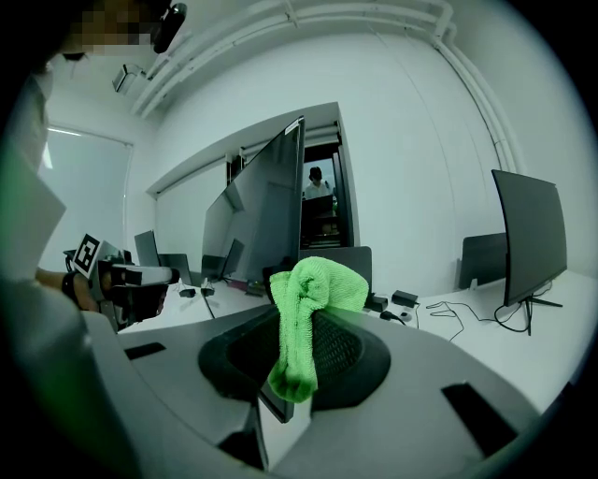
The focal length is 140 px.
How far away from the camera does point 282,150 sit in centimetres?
14.4

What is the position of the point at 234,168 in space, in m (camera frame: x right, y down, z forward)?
(-0.524, -0.547, 1.038)

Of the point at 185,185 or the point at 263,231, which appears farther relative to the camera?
the point at 185,185

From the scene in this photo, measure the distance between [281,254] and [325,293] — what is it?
5.8 cm

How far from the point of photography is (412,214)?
536 millimetres

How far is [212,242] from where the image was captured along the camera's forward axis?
37.2 cm

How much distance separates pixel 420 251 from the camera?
0.531 metres

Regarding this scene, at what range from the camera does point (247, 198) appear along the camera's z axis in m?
0.200

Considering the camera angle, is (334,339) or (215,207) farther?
(215,207)

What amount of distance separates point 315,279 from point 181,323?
28.47 inches

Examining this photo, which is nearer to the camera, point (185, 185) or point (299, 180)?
point (299, 180)

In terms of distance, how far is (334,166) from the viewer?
36.06 inches

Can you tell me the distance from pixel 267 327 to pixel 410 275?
72.8 centimetres

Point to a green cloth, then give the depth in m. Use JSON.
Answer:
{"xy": [316, 290], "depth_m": 0.083}

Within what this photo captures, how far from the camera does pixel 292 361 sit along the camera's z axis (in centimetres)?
8.3

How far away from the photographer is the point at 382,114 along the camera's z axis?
0.534m

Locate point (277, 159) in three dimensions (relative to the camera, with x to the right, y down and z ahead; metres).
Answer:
(-0.025, -0.088, 0.150)

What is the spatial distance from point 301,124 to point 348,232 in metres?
0.819
